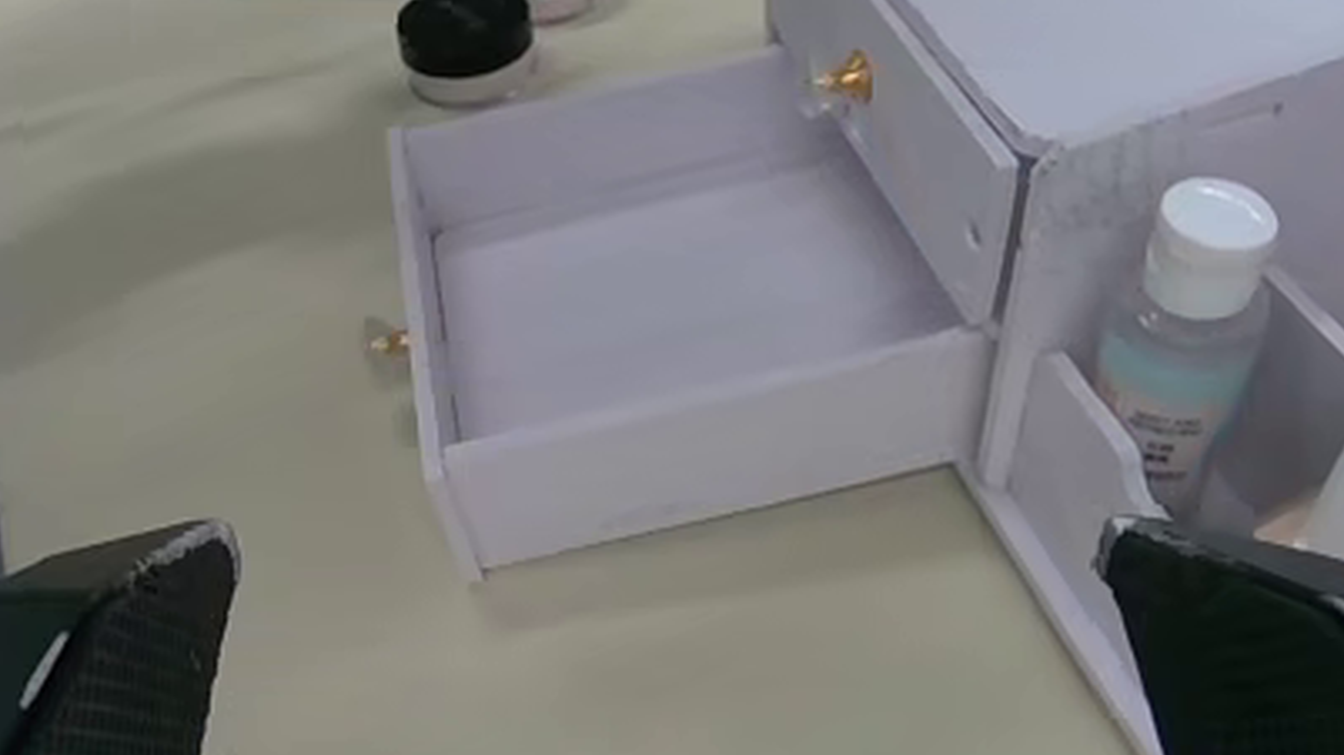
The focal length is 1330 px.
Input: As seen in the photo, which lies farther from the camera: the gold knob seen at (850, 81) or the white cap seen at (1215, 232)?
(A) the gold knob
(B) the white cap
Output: A
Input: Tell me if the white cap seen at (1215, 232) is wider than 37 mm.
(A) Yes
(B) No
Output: B
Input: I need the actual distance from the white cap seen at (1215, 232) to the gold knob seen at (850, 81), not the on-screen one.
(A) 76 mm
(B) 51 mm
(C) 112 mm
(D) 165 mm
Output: C
